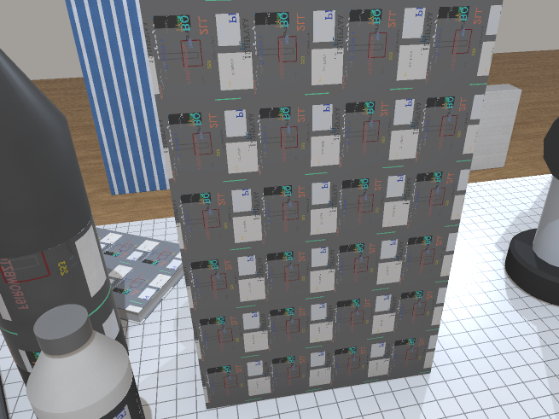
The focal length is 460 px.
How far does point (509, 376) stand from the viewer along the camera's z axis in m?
0.411

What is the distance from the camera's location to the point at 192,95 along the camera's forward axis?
0.863 feet

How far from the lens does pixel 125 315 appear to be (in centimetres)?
49.0

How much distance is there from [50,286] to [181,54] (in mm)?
204

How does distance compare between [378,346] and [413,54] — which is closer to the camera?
[413,54]

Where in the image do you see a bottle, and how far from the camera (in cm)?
[85, 392], 28.6 cm

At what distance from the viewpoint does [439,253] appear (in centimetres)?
34.8

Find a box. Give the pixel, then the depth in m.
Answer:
(317, 170), 0.298 m

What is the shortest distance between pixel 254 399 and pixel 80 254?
186 mm

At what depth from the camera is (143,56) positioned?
213.6cm

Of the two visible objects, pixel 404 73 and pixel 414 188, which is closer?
pixel 404 73

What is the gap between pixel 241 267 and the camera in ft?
1.074

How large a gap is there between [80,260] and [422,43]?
0.937ft

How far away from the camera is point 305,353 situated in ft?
1.247

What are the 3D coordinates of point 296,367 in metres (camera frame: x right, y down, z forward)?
(0.014, 0.131, 0.387)

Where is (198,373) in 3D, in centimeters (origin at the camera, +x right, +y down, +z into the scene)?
(-7.4, 15.0, 42.9)

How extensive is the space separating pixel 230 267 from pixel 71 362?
112 mm

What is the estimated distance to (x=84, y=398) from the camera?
0.936 feet

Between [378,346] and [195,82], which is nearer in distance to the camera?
[195,82]
